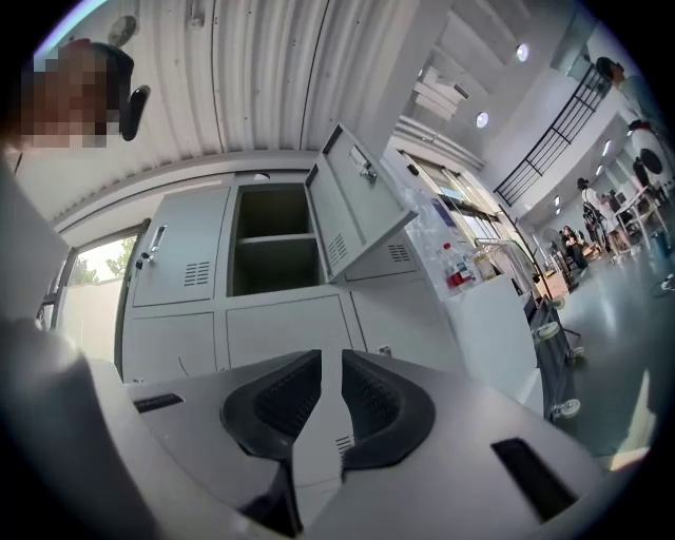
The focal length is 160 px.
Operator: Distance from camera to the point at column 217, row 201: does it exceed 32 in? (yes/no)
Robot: No.
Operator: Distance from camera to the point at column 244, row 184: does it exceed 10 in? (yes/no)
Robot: Yes.
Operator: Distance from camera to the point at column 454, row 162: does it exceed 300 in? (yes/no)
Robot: No.
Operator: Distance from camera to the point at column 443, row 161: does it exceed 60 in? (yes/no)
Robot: Yes.
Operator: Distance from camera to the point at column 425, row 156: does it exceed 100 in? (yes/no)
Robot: Yes.
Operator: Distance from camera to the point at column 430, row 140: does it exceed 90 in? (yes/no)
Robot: Yes.
